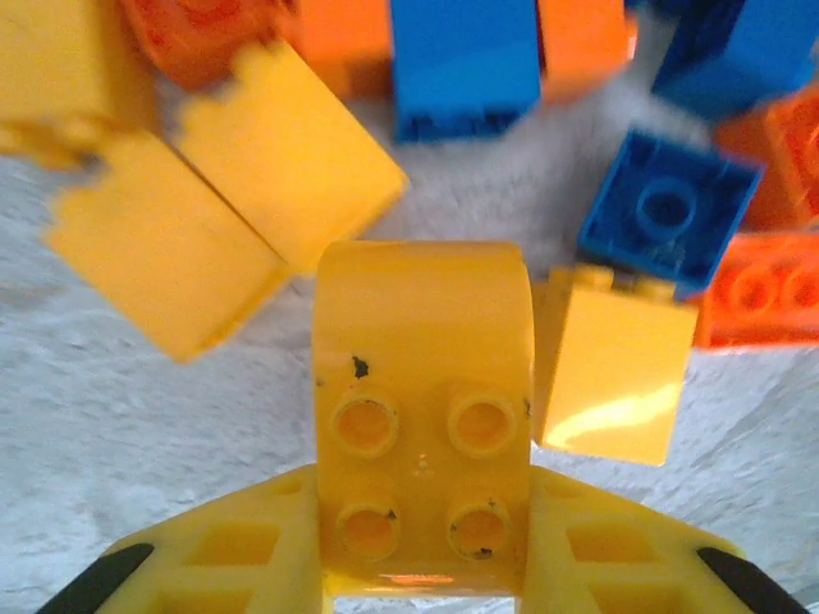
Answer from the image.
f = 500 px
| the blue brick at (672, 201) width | 3 centimeters. |
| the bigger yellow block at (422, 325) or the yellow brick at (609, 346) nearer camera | The bigger yellow block. |
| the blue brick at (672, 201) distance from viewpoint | 12 centimeters. |
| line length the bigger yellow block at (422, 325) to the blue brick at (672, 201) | 9 centimeters. |
